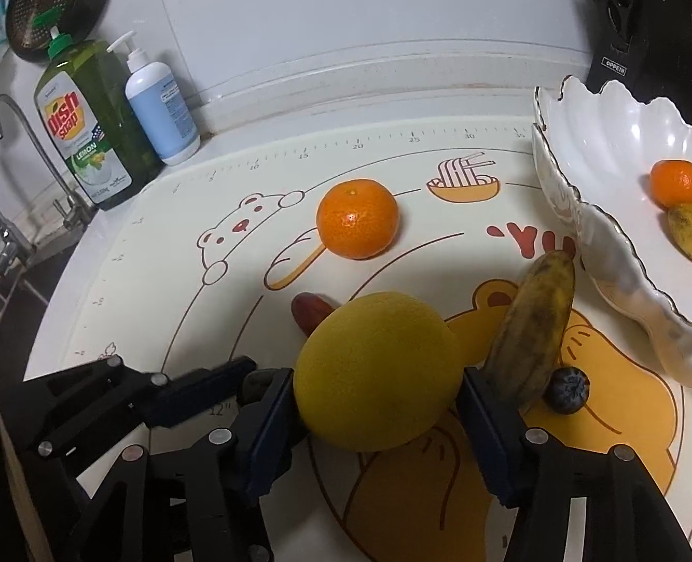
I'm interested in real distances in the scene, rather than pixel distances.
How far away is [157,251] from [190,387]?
17.0 cm

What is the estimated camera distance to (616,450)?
0.054 metres

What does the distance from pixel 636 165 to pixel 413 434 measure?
0.272 metres

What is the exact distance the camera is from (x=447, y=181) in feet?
0.691

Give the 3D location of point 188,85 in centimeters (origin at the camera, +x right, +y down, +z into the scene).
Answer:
(-21.0, -25.1, 32.2)

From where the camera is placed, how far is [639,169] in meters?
0.167

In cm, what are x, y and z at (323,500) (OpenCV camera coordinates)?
(-1.1, 9.0, 11.0)

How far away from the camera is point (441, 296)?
0.157 metres

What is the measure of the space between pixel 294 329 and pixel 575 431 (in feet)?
0.475

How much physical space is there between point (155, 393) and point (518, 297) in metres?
0.159

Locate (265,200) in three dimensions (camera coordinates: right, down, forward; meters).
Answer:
(-0.063, -0.062, 0.240)

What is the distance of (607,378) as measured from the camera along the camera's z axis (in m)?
0.108

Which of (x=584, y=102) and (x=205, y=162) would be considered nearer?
(x=584, y=102)

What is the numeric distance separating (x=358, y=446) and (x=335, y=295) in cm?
9.0

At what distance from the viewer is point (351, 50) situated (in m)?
0.301

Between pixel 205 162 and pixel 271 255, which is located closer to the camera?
pixel 271 255

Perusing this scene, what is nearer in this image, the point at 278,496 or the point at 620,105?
the point at 278,496

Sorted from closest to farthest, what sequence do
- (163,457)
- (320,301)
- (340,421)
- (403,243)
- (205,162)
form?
(163,457) → (340,421) → (320,301) → (403,243) → (205,162)

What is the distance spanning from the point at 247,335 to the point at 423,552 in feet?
0.450

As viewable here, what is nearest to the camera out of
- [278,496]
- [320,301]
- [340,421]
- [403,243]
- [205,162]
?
[340,421]

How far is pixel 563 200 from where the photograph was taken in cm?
11.3

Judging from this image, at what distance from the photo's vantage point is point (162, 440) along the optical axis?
0.453 feet

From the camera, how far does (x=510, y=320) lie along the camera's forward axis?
118 mm
